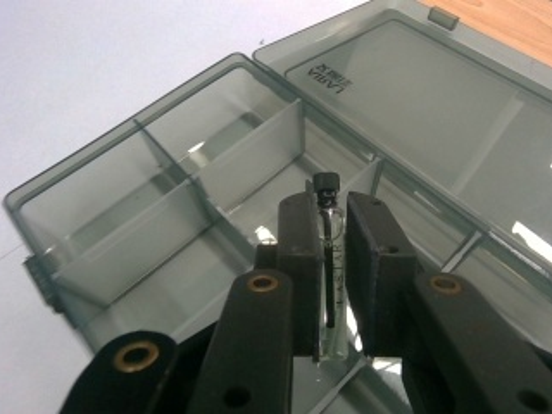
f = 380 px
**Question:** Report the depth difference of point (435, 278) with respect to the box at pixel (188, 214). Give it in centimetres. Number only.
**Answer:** -10.2

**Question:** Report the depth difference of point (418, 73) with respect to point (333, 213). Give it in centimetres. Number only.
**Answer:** 13.8

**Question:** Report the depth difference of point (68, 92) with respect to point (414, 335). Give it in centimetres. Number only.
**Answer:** 18.6

